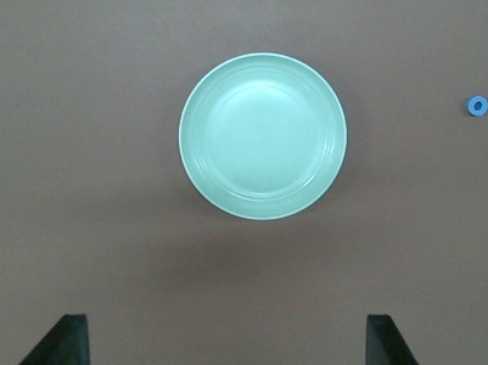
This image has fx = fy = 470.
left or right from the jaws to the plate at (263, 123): right
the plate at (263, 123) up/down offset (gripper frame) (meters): up 0.054
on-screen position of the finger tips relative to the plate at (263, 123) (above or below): below
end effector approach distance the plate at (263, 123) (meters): 0.415
